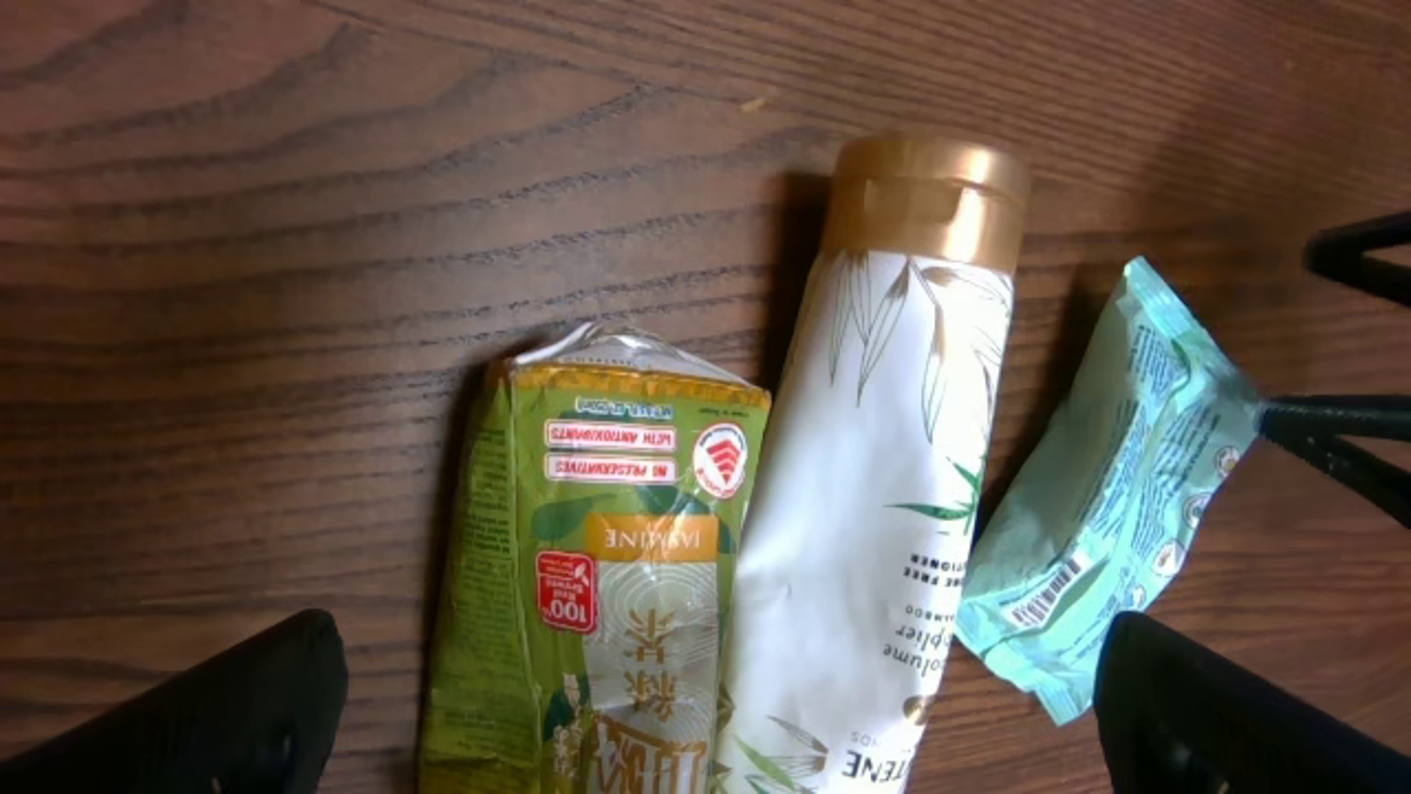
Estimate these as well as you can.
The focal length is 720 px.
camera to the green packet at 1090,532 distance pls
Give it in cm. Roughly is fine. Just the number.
21
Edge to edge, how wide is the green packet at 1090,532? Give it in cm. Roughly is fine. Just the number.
6
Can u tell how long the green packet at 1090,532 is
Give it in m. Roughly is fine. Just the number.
0.12
